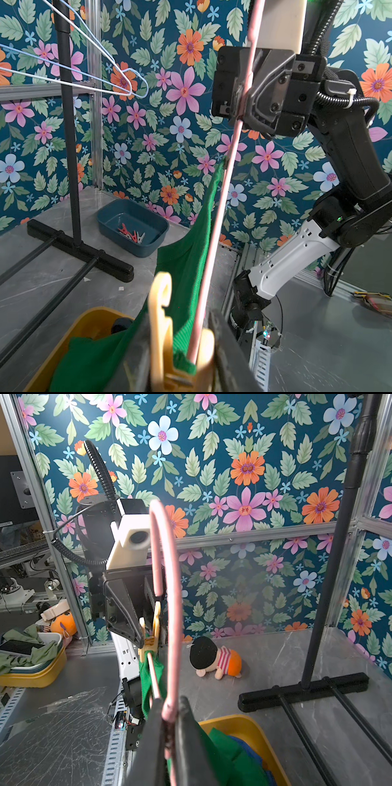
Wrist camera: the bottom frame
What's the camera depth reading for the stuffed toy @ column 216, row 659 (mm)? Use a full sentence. In this image, the depth of the stuffed toy @ column 216, row 659 is roughly 765 mm.
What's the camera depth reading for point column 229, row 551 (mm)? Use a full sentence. In this image, the depth of point column 229, row 551 is roughly 829 mm.
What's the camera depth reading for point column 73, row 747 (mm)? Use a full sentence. In this image, the depth of point column 73, row 747 is roughly 571 mm.
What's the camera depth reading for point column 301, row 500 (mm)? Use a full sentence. In this image, the depth of point column 301, row 500 is roughly 770 mm.
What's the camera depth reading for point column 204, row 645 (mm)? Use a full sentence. In this image, the depth of point column 204, row 645 is roughly 777 mm.
